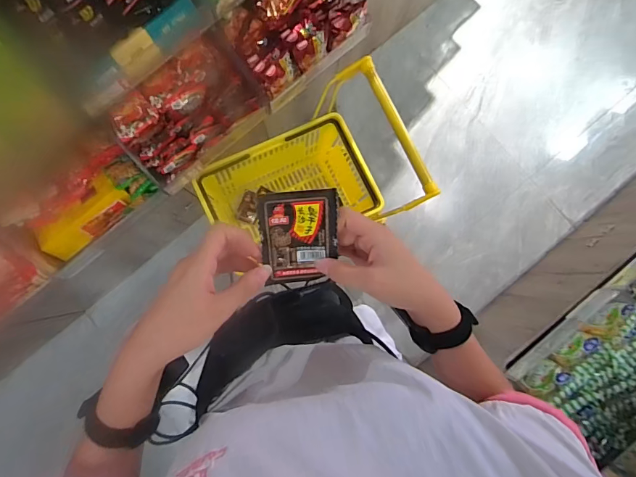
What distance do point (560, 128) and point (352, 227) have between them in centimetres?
154.6

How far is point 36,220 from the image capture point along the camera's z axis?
84.6 centimetres

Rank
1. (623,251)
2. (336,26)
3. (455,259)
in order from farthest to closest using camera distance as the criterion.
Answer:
1. (455,259)
2. (623,251)
3. (336,26)

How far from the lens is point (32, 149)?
0.797 meters

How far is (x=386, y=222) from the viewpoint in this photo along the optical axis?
1.469 m

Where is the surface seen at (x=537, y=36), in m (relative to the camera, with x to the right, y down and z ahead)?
(0.827, -0.765, 1.578)

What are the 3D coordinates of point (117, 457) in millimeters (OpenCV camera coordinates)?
(-183, 200, 364)

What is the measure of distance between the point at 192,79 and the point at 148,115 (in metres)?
0.118

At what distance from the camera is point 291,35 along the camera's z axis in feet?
2.783

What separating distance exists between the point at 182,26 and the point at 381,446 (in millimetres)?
768

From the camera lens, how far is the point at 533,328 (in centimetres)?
121.4

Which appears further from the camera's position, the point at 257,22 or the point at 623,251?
the point at 623,251

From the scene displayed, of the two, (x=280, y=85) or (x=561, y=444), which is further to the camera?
(x=280, y=85)

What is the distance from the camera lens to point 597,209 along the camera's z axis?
1521 mm

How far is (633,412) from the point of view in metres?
0.872

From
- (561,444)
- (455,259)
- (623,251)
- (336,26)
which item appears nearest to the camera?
(561,444)

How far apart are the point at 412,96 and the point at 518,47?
453mm

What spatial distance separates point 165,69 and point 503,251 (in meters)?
1.272

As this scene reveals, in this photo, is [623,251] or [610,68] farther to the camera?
[610,68]

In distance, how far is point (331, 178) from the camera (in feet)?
3.976

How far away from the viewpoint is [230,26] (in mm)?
837

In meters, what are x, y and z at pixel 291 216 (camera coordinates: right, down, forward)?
(-0.024, -0.020, 0.370)

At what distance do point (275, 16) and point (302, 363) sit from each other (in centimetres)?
74.7
